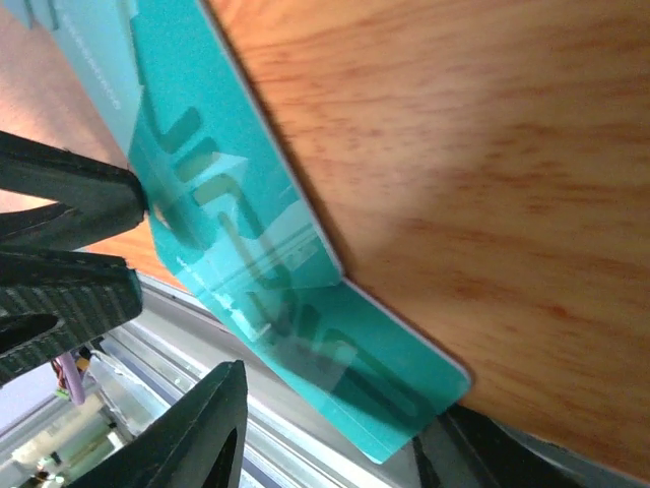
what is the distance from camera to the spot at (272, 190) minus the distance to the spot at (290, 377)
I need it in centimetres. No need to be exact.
-3 cm

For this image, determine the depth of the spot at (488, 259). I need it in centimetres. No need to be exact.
4 cm

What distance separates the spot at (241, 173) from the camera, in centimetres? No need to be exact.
7 cm

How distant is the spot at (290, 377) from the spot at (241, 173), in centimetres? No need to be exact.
6 cm

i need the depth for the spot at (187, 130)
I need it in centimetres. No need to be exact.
7 cm

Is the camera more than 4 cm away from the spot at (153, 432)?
yes

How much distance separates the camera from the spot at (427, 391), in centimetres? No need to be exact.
7 cm

